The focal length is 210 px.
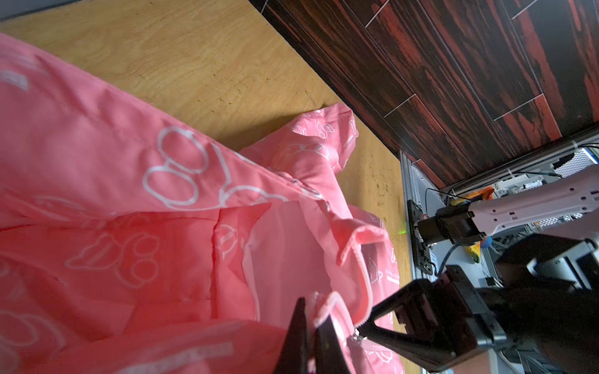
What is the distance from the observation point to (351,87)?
0.63 metres

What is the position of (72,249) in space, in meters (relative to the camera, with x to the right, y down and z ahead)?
(-0.187, 0.048, 0.170)

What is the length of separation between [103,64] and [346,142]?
1.388 feet

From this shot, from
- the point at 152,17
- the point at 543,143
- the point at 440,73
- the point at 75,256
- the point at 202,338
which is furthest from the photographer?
the point at 543,143

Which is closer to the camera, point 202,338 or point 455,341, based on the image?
point 202,338

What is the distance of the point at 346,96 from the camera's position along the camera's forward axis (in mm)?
648

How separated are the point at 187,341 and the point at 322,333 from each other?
0.161ft

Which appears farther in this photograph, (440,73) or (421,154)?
(421,154)

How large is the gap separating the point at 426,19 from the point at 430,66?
0.11 meters

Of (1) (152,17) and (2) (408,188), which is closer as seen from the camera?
(1) (152,17)

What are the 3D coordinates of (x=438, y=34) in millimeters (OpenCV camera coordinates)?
(329, -342, 503)

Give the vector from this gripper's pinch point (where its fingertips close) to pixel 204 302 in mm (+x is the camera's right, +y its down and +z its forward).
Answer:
(-91, 51, 100)

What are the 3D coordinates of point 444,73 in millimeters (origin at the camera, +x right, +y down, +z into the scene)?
(382, -283, 560)

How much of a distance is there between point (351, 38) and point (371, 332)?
1.984ft

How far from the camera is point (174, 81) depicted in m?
0.30

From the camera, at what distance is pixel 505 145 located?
0.68 metres

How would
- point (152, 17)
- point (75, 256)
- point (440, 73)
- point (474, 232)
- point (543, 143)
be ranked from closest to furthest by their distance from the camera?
point (75, 256)
point (152, 17)
point (474, 232)
point (440, 73)
point (543, 143)

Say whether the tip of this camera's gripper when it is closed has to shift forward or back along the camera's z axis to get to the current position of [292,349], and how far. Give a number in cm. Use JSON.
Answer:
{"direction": "back", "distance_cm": 3.2}

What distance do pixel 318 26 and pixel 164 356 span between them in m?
0.65

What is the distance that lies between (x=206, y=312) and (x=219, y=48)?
0.43 m

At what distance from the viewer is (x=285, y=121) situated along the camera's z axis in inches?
16.55

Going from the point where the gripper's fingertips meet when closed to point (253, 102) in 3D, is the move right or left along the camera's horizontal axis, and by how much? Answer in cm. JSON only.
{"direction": "left", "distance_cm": 9.1}

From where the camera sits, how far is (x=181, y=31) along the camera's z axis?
347mm

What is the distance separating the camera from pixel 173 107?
0.933 ft

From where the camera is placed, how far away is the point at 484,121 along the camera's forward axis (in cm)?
63.1

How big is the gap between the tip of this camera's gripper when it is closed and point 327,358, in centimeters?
3.4

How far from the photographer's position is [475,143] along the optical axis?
690 mm
